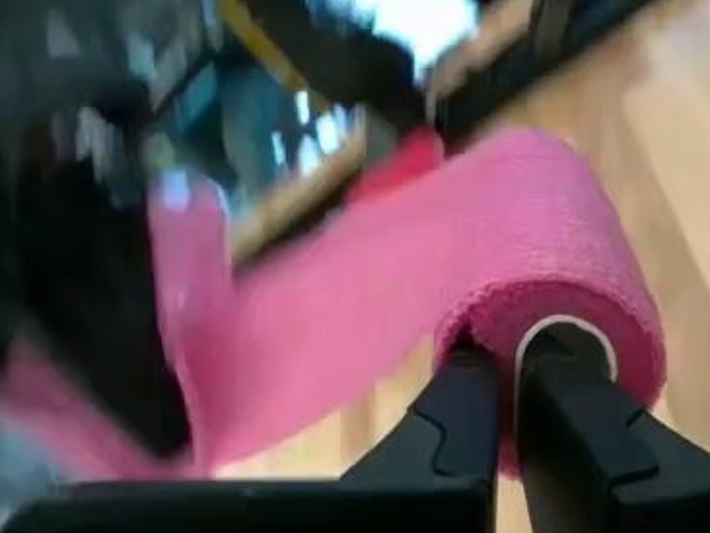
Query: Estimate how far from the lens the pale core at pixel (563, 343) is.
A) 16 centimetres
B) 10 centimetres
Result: B
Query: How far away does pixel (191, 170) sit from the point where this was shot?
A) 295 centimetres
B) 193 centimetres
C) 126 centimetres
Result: A
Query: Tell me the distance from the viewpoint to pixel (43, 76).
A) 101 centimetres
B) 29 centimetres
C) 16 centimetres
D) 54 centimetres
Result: C
